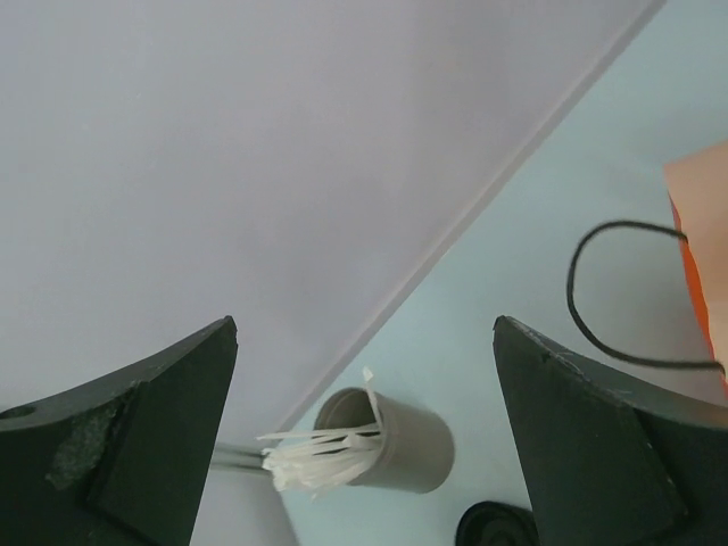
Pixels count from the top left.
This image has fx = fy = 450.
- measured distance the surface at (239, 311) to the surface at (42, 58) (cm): 34.8
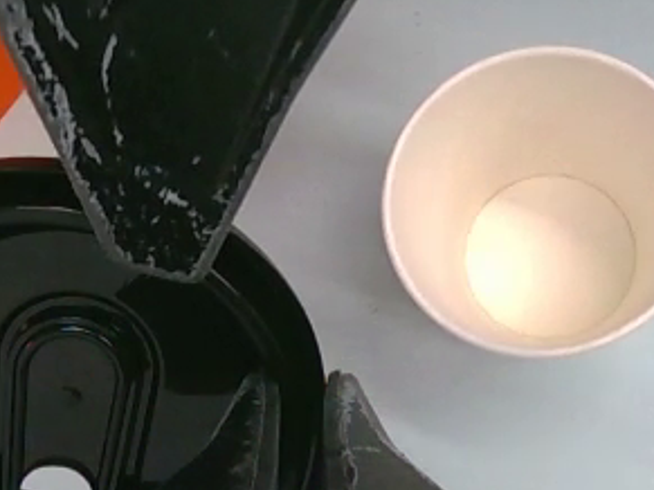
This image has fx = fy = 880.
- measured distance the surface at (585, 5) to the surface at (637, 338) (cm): 12.9
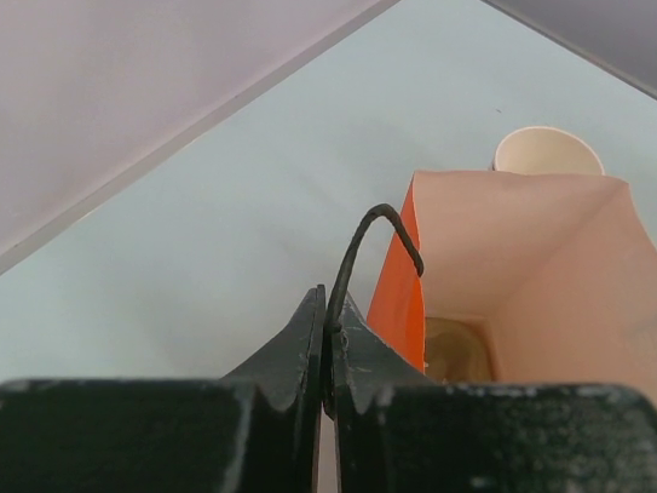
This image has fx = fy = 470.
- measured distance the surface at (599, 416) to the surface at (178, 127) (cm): 61.0
